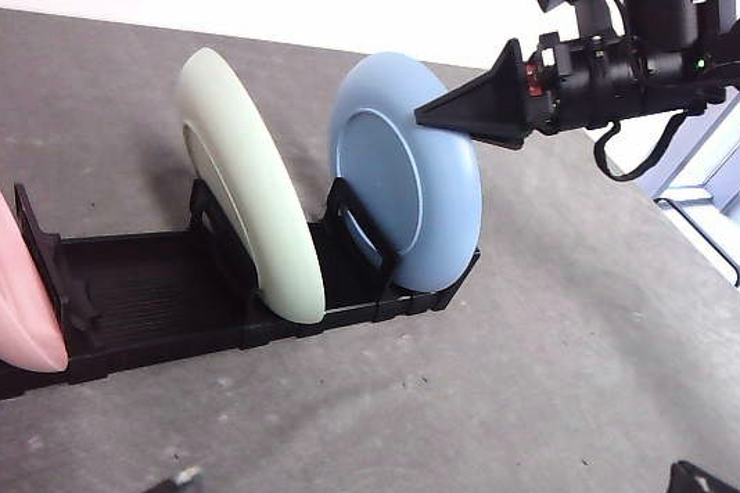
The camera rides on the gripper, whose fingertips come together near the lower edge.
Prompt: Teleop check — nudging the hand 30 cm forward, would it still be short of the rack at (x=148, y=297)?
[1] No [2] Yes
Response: 2

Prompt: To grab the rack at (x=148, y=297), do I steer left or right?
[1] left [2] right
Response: 1

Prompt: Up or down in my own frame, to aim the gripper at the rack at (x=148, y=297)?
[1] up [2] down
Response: 2

